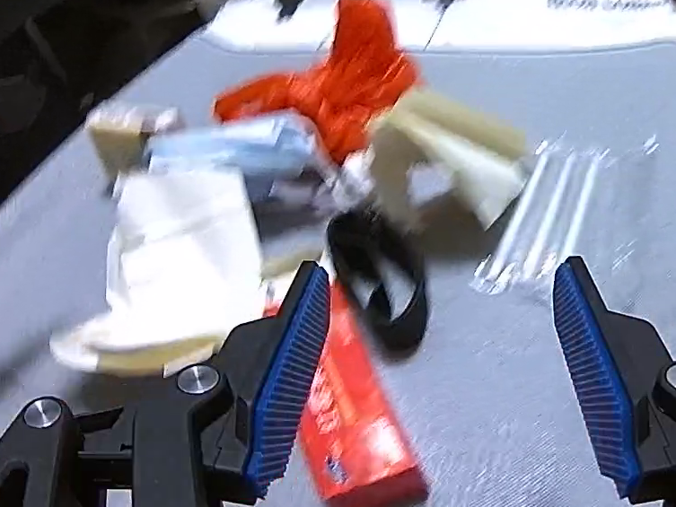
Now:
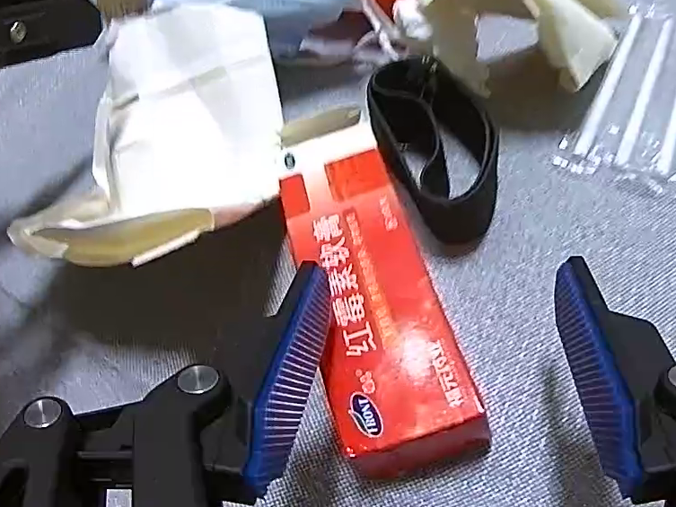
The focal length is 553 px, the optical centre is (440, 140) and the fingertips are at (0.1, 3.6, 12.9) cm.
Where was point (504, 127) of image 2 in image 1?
[433, 259]
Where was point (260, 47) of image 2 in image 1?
[241, 200]
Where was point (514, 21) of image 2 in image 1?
[440, 171]
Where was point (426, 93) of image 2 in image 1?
[372, 234]
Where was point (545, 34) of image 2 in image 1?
[459, 190]
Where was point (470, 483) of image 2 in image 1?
out of view
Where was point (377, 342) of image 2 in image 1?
[341, 420]
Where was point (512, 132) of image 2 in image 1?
[439, 262]
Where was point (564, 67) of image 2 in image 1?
[475, 213]
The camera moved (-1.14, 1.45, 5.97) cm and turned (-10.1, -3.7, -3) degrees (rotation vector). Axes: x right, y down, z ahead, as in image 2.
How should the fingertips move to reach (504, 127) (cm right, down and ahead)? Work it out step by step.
Same point in image 1: (433, 259)
Lens distortion: small
Without the rotation = (433, 259) rotated by (10.1, 3.7, 3) degrees = (465, 160)
Shift in x = 465 - 504 = -39 px
Pixels from centre = 465 - 440 = 25 px
Depth = (focal length · move right - pixels from centre · move ahead) / shift = (553 · (-1.14) - 25 · 5.97) / (-39) = (-630.42 - 149.25) / (-39) = -779.67 / (-39) = 20.0 cm
Right of the camera = (x - centre x) · depth / focal length = (504 - 440) · 20.0 / 553 = 2.3 cm
Down from the camera = (y - centre y) · depth / focal length = (127 - 140) · 20.0 / 553 = -0.5 cm
Offset = (right, down, depth) - fingertips = (2.3, -0.5, 20.0) - (0.1, 3.6, 12.9) = (2.2, -4.1, 7.1) cm
If I closed now, would that point be between the fingertips? no
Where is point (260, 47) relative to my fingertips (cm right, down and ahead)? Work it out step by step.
Same point in image 1: (241, 200)
Lens distortion: too large to triangulate
Estimated depth ≈ 20.0 cm
Right of the camera ≈ -6.8 cm
Down from the camera ≈ -3.6 cm
Offset = (right, down, depth) - fingertips = (-6.8, -3.6, 20.0) - (0.1, 3.6, 12.9) = (-6.9, -7.2, 7.1) cm
If I closed now, would that point be between the fingertips? no
